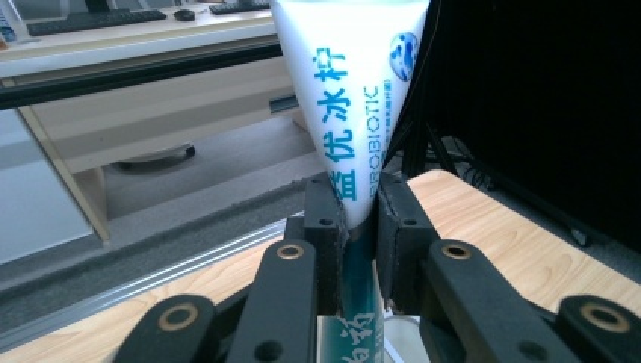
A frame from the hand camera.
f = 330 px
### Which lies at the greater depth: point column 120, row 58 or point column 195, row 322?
point column 120, row 58

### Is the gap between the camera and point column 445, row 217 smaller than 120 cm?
Yes

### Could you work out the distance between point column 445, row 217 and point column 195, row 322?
The distance is about 48.9 cm.

